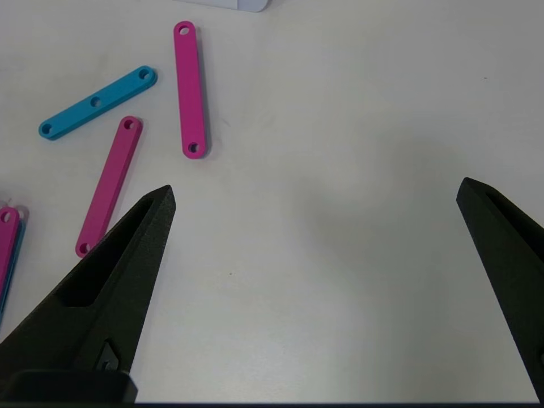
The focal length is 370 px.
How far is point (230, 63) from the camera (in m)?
0.332
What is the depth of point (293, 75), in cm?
32.3
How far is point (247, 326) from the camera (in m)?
0.286
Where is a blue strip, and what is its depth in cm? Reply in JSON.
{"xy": [125, 88], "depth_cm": 32.9}
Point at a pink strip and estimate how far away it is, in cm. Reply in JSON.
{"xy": [95, 225], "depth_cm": 31.0}
